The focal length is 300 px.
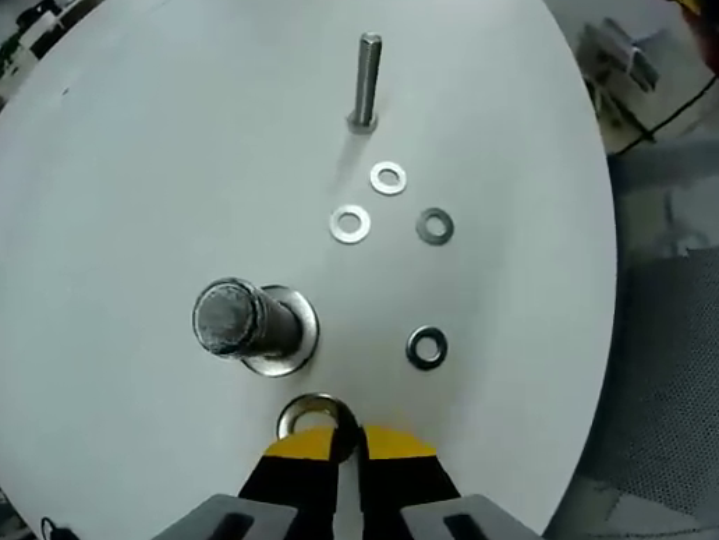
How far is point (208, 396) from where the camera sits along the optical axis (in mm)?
115

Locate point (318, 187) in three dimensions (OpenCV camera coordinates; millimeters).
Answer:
(-20, -42, 145)

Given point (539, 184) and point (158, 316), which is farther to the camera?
point (539, 184)

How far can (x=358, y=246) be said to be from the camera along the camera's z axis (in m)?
0.139

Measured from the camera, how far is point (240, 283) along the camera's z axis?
0.064m

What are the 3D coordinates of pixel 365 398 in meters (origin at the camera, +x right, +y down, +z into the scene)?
(0.003, 0.056, 0.121)

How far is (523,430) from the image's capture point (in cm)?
12.1

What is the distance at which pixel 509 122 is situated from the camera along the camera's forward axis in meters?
0.171

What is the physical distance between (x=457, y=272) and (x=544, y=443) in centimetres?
11.0

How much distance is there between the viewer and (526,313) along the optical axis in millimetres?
137

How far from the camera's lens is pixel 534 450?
11.9 centimetres

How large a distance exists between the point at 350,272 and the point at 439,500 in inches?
3.96

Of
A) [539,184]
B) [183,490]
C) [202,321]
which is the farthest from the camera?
[539,184]

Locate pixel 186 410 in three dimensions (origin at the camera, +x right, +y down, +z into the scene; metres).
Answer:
(-0.084, 0.066, 0.112)

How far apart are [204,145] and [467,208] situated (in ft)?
0.510

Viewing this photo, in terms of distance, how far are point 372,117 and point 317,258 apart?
0.295ft

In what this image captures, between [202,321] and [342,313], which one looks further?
[342,313]

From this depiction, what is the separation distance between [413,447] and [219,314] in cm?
7.0

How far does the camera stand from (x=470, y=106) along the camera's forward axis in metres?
0.170

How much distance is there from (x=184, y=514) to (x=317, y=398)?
10.8 cm

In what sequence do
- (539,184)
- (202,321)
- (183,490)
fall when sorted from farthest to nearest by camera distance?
(539,184), (183,490), (202,321)

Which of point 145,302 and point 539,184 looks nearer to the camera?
point 145,302

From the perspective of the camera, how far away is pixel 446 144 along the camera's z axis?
0.521 ft
